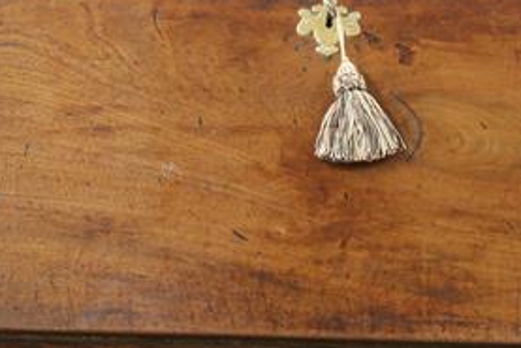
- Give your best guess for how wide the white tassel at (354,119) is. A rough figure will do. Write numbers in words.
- Seven centimetres
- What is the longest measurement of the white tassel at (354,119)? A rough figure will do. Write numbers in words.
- Fourteen centimetres
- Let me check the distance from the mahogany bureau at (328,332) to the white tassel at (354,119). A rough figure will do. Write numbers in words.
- Twenty centimetres
